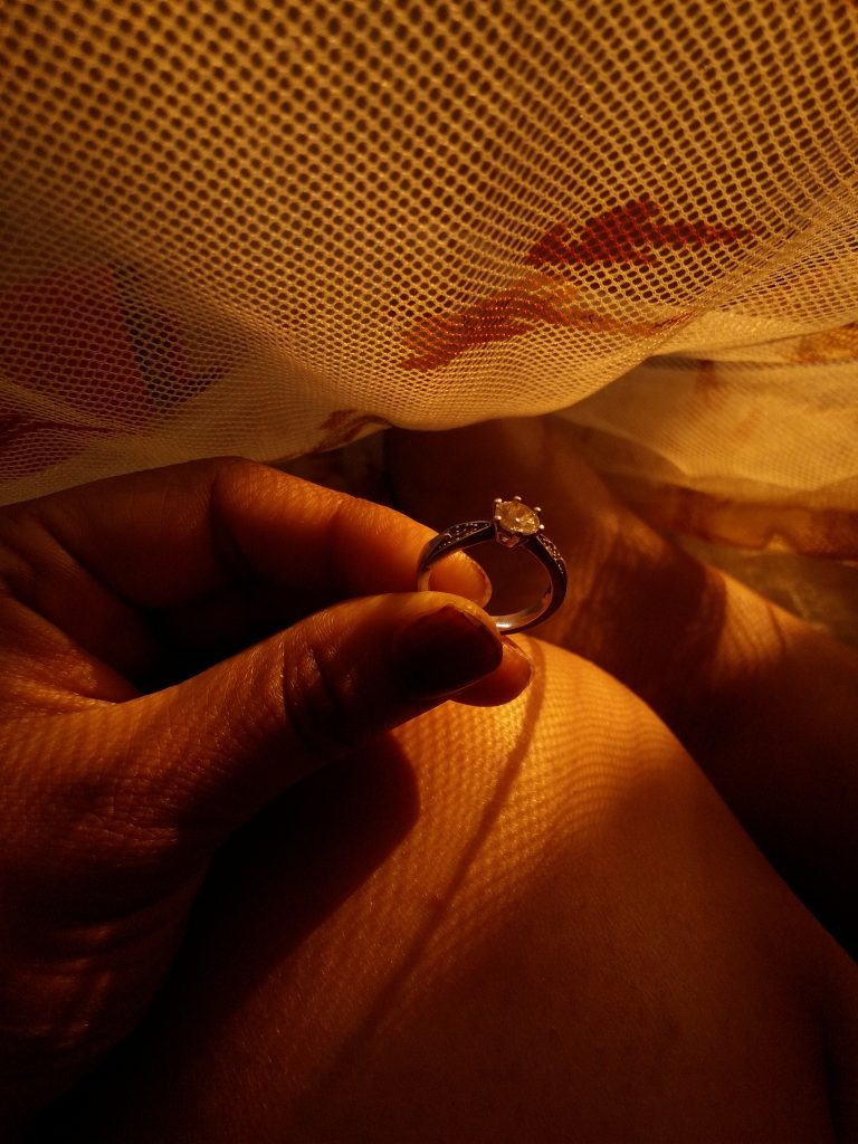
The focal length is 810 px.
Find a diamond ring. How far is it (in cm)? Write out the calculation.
Location: (508, 535)
Edges: (450, 525), (565, 589)
Size in pixels = sqrt((565 - 450)^2 + (589 - 525)^2) = 132 px
Physical size ≈ 1.8 cm
Depth = focal length * physical size / size in pixels = 810 * 1.8 / 132 = 11.0 cm
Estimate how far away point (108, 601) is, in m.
0.125
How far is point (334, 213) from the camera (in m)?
0.081
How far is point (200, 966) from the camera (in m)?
0.110
